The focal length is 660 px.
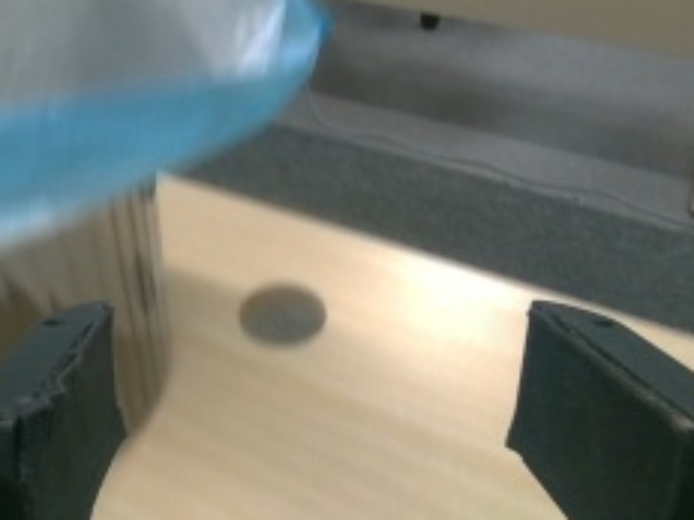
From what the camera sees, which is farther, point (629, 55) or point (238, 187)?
point (629, 55)

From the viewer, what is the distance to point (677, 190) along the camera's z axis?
1.626 m

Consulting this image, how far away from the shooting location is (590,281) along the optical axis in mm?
1366

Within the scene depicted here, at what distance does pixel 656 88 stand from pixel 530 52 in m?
0.372

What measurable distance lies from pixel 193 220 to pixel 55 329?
35.1 centimetres

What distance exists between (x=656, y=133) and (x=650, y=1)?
54.3 centimetres

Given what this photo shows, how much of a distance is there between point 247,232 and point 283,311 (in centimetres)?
7.4

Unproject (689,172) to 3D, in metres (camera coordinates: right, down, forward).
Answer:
(0.803, -0.204, 1.687)

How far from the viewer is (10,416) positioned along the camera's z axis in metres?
0.062

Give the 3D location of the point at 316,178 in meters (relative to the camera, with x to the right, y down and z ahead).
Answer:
(-0.077, -0.191, 1.569)

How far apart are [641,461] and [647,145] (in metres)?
1.859

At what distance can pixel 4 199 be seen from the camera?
171 millimetres

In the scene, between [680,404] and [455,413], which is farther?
[455,413]

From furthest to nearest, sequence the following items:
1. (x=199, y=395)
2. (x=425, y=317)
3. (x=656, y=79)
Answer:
(x=656, y=79) > (x=425, y=317) > (x=199, y=395)

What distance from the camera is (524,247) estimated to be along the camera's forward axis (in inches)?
56.22

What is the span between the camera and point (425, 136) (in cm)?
174.1

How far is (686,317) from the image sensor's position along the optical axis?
51.48 inches

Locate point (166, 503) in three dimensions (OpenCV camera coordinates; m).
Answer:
(-0.081, 0.109, 0.279)

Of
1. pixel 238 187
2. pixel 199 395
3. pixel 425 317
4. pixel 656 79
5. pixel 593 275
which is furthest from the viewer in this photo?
pixel 656 79

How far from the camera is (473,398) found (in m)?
0.336

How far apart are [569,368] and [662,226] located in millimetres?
1565

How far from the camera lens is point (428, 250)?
1.402 metres

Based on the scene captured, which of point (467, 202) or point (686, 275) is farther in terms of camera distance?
point (467, 202)
